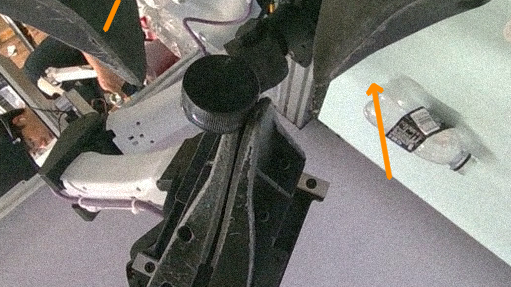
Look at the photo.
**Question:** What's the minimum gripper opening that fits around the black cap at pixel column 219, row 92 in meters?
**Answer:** Approx. 0.029 m

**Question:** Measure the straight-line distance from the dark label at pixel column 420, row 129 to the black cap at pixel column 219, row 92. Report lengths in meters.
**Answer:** Approx. 0.429 m

